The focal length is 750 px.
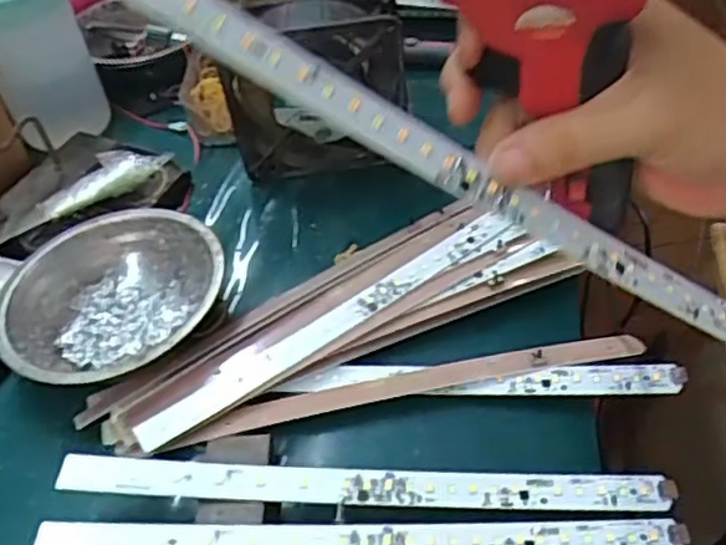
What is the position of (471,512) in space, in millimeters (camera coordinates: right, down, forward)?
(51, 111, 350)

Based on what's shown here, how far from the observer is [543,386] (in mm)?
394

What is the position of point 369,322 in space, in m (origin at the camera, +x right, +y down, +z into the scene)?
(0.004, 0.028, 0.425)

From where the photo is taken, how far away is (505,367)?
0.403 meters

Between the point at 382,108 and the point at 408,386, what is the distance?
19.3 cm

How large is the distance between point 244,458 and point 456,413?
0.113 metres

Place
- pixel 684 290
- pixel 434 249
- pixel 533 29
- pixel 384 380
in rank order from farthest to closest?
pixel 434 249 > pixel 384 380 > pixel 684 290 > pixel 533 29

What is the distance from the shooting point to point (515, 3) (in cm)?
24.9

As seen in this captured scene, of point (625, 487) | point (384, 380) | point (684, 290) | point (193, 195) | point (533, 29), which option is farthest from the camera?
point (193, 195)

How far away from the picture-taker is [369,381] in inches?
16.13

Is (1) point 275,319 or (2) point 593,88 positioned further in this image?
(1) point 275,319

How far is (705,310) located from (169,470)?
25.3 centimetres

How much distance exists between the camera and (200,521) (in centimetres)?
35.0

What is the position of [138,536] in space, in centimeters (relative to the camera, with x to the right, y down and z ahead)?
(-10.0, 11.7, 34.2)

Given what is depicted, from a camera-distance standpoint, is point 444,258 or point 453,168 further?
point 444,258

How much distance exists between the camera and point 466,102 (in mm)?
279

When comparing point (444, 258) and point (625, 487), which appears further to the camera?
point (444, 258)

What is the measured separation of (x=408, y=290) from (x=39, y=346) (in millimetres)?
216

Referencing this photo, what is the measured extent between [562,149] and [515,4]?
0.053m

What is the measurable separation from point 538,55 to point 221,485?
0.791 ft

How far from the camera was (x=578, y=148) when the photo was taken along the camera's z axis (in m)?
0.257

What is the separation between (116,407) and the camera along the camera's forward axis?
408mm

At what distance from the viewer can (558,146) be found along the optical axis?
0.258 meters
